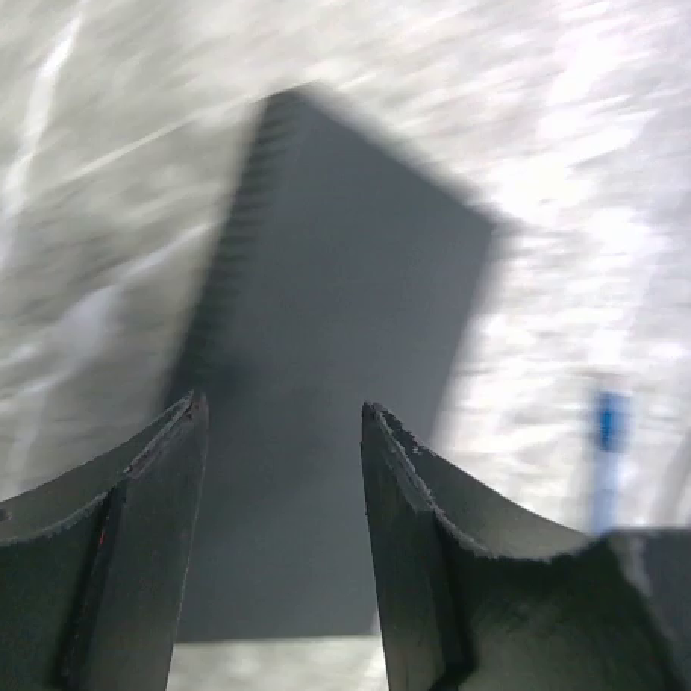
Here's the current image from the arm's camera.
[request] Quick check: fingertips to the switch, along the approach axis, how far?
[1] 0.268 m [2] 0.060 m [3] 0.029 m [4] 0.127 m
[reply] [3]
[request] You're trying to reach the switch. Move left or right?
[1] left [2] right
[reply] [2]
